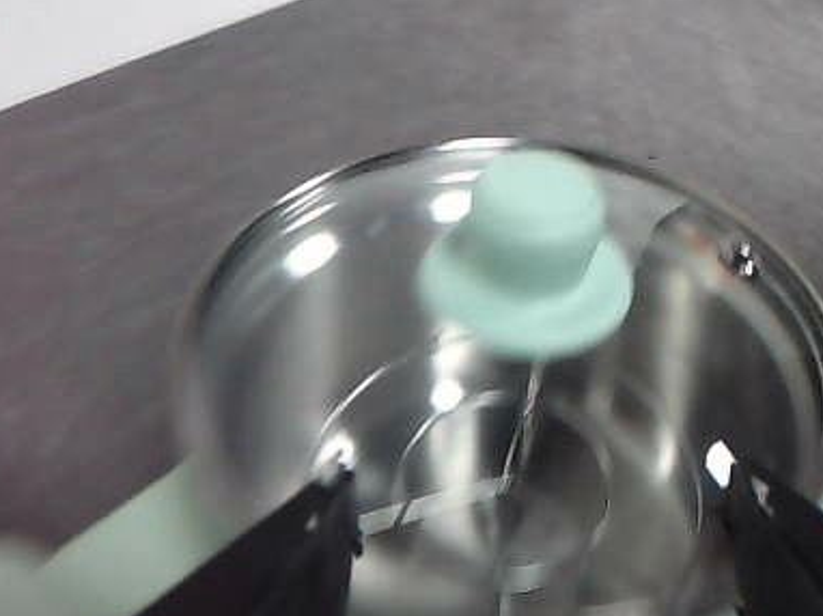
To be level with the lid near <528, 485>, the gripper must still advance 9.1 cm.
The lateral move that lines the hand up with the lid near <528, 485> is 0.5 cm left.
